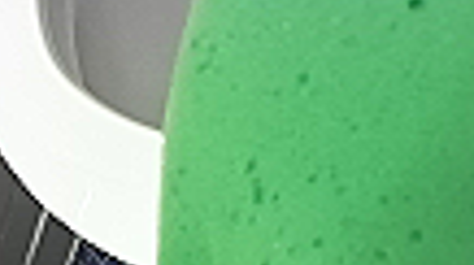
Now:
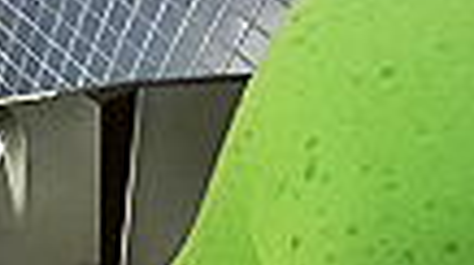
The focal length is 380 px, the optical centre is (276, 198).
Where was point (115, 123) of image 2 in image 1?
out of view
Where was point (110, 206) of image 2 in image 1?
out of view
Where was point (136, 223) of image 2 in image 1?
out of view
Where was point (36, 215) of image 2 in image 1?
out of view
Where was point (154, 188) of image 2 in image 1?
out of view
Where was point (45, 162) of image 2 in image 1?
out of view
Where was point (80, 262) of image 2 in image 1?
out of view
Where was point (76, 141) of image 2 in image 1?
out of view
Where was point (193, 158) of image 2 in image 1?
out of view
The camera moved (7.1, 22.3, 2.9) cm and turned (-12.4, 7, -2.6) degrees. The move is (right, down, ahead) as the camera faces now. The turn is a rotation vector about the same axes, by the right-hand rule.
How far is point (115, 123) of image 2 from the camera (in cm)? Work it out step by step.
Same point in image 1: out of view, so can't triangulate
Estimated depth ≈ 41.9 cm
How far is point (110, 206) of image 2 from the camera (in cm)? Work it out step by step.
Same point in image 1: out of view, so can't triangulate
Estimated depth ≈ 42.5 cm
